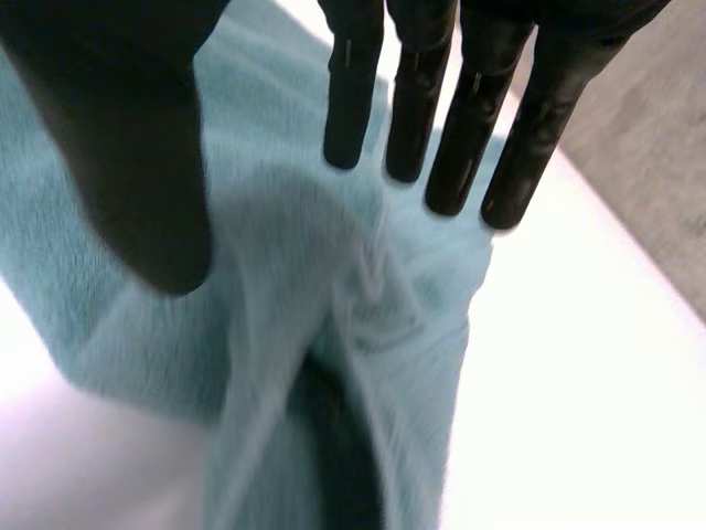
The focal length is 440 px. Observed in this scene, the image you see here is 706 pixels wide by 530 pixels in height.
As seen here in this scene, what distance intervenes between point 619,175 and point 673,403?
0.323 m

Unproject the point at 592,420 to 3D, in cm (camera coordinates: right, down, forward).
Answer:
(23.6, 15.4, 41.7)

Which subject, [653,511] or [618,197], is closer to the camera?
[653,511]

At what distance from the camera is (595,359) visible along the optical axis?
1.499 feet

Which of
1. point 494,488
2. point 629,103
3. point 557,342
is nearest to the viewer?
point 494,488

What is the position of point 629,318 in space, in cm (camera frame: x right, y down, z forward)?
(33.5, 6.8, 51.5)

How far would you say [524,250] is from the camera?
1.626ft

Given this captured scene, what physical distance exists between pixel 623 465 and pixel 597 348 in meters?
0.116

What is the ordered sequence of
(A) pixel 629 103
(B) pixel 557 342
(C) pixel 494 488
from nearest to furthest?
(C) pixel 494 488
(B) pixel 557 342
(A) pixel 629 103

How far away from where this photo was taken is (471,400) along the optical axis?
1.219 feet

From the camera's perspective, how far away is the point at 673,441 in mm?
445

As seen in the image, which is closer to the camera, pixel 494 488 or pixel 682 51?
pixel 494 488

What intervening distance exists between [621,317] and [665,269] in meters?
0.162

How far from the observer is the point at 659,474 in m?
0.417

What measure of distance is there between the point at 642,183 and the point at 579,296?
0.239 m

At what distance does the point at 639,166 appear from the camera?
1.994ft

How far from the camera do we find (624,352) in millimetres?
481

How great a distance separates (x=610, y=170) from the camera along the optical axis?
0.634m

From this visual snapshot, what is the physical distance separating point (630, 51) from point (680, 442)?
50.1 cm

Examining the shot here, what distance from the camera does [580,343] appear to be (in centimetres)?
45.9

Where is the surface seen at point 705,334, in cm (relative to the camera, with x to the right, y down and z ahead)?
(46.9, 9.5, 56.6)

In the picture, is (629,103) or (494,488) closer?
(494,488)

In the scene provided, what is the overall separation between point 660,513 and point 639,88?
522mm
